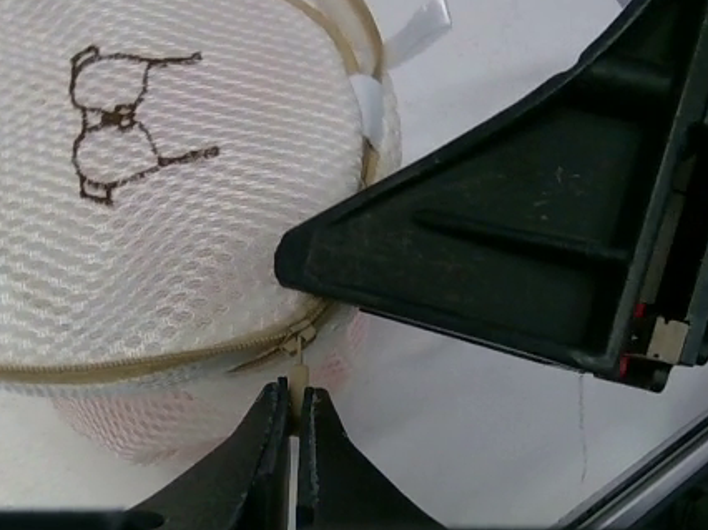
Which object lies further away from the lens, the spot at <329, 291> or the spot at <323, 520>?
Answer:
the spot at <329, 291>
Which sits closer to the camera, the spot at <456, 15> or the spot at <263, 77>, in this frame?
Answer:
the spot at <263, 77>
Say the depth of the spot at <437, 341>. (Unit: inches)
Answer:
about 14.1 inches
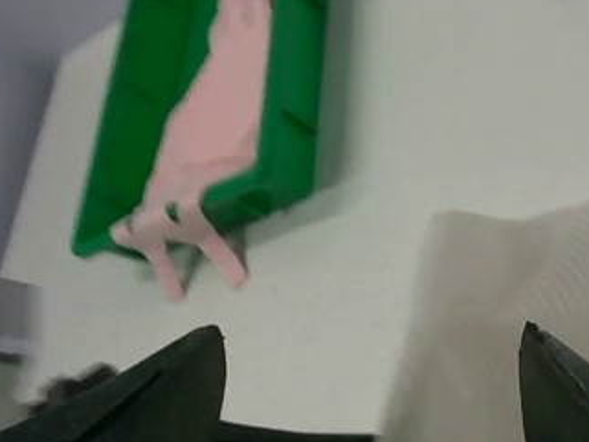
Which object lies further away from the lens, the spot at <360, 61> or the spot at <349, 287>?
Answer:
the spot at <360, 61>
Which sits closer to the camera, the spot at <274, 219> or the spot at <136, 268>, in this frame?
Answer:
the spot at <274, 219>
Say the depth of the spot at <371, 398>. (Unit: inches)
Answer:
about 16.9 inches
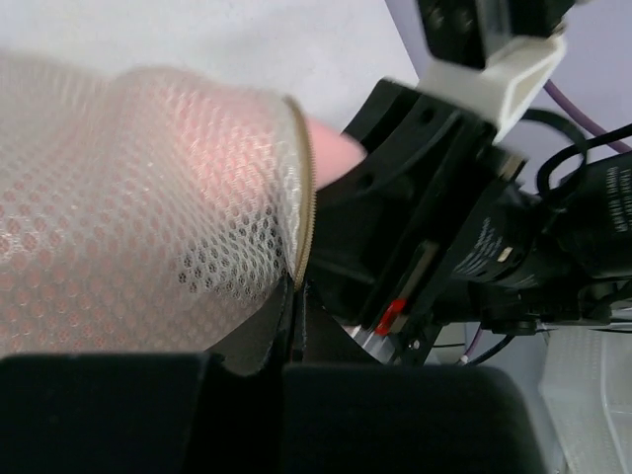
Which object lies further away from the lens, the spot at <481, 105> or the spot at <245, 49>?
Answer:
the spot at <245, 49>
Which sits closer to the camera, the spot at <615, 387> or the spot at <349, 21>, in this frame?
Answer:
the spot at <349, 21>
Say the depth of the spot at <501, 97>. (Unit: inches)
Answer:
about 5.7 inches
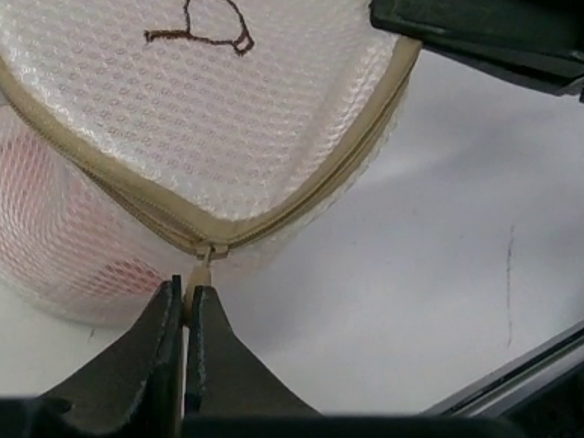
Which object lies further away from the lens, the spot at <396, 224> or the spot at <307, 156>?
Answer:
the spot at <396, 224>
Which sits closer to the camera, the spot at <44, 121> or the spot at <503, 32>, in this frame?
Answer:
the spot at <44, 121>
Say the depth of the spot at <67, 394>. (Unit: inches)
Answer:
about 3.0 inches
